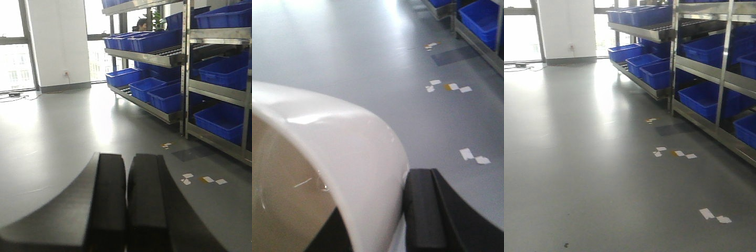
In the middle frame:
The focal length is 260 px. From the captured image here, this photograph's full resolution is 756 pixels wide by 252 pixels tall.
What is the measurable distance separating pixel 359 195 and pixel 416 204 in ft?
0.075

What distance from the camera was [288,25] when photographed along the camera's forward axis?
2895mm

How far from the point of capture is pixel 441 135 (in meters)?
1.421

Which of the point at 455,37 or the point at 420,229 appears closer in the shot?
the point at 420,229

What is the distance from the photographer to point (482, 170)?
1219mm

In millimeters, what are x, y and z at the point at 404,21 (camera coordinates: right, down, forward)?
(261, -1019, 2482)

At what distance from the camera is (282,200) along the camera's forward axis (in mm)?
194

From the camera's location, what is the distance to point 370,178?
9.8 cm

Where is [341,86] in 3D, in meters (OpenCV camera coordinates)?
(-0.265, -0.289, 1.891)

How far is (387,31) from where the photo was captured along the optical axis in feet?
7.870

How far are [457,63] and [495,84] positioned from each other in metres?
0.344

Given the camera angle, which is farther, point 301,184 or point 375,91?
point 375,91

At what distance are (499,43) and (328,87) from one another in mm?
1177

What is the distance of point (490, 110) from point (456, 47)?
0.758m

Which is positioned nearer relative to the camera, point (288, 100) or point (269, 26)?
point (288, 100)

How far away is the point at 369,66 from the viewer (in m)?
2.022

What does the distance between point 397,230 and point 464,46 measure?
2133mm

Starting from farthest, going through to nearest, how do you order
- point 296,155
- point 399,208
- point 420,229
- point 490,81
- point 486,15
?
point 486,15, point 490,81, point 296,155, point 399,208, point 420,229

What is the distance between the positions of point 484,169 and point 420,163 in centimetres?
30.5

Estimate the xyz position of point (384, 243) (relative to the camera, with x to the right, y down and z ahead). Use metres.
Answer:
(0.002, 0.043, 0.096)

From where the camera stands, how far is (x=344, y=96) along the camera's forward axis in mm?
1817

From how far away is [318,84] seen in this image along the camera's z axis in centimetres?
195.5

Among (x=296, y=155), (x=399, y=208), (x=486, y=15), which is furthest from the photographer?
(x=486, y=15)
